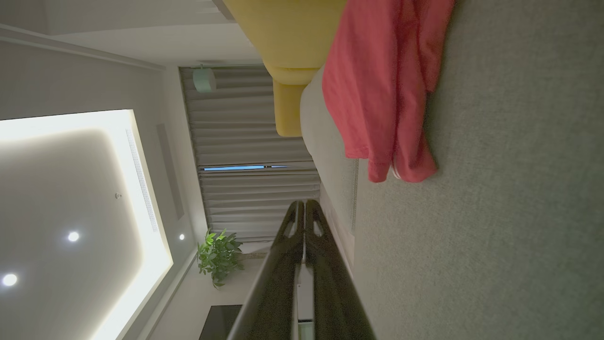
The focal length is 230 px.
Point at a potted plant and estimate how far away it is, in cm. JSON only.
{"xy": [218, 255], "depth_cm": 330.2}
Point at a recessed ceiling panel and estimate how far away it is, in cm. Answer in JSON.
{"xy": [71, 189], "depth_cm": 207.2}
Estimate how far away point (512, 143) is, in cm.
11.7
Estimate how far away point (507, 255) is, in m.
0.122
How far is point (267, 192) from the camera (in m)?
3.994
